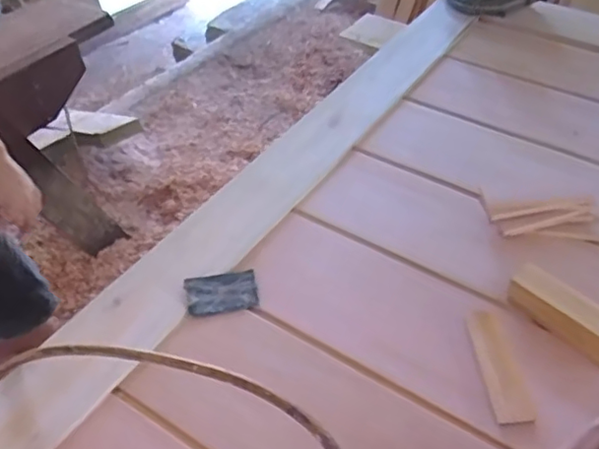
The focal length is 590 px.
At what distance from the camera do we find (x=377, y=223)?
1.079 m

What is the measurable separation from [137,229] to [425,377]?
1.607 m

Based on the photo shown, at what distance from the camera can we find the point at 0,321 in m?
1.238

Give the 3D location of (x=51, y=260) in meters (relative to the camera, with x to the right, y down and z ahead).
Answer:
(-0.809, 0.118, 1.971)

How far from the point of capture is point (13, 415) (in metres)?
0.815

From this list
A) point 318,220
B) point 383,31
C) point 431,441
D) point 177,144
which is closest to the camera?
point 431,441

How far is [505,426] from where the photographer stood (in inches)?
30.83

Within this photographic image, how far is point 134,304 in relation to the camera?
0.965 meters

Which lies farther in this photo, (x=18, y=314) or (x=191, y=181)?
(x=191, y=181)

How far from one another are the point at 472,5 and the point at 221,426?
4.394 ft

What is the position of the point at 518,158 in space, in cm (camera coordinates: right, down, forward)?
(44.2, -13.4, 117.7)

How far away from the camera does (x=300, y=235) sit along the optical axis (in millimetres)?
1019

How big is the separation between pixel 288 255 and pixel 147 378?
293mm

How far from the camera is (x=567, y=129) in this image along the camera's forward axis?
4.075 feet

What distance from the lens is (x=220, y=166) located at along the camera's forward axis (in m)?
2.502

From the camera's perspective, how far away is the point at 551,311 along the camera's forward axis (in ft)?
2.852

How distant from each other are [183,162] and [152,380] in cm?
173.3

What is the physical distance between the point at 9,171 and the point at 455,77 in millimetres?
969

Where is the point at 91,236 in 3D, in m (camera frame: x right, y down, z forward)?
(-0.710, 0.042, 2.053)

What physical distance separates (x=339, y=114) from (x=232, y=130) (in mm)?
1500

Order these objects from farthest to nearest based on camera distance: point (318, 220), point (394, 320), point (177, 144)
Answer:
point (177, 144)
point (318, 220)
point (394, 320)

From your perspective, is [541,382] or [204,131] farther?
[204,131]
